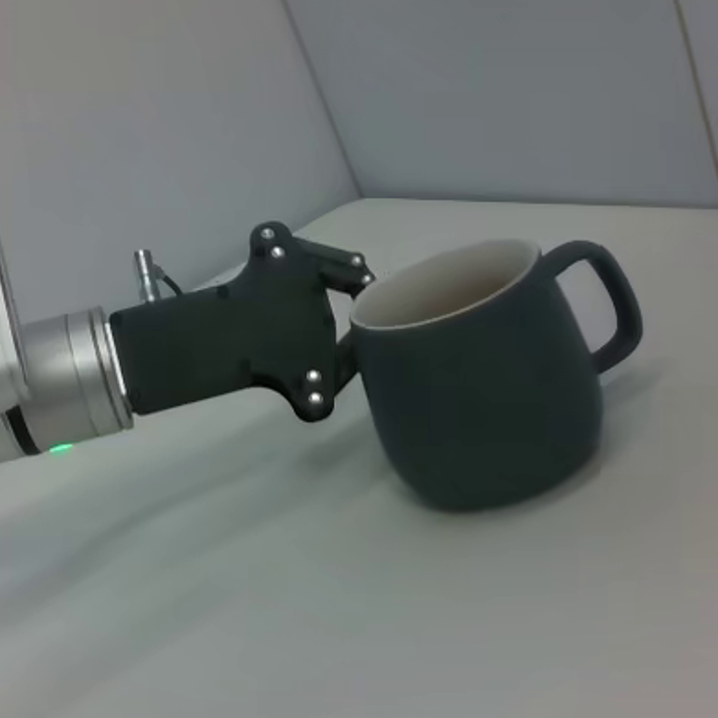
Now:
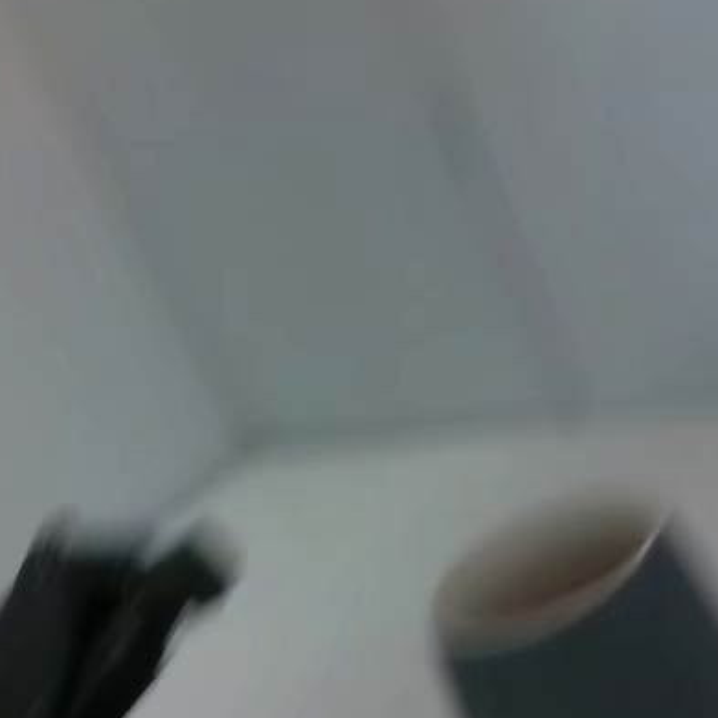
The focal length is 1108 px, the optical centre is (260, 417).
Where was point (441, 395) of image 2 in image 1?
[547, 204]
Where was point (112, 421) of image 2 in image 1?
[194, 190]
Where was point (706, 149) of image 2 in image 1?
out of view
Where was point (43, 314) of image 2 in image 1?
[133, 65]
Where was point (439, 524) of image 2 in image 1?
hidden
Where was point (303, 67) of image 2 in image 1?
out of view
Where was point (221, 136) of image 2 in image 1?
out of view
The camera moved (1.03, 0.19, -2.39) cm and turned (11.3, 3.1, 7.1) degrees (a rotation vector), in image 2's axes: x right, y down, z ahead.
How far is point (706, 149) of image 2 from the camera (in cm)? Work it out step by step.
Match in image 1: out of view, so can't triangulate
Estimated depth ≈ 53.5 cm
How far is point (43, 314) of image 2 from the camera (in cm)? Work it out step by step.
Match in image 1: (133, 65)
Lens distortion: small
With the camera's turn undone = (133, 65) rotated by (-11.3, -3.1, -7.1) degrees = (50, 313)
Shift in x = 50 - 43 = 7 px, too small to triangulate
Estimated depth ≈ 88.9 cm
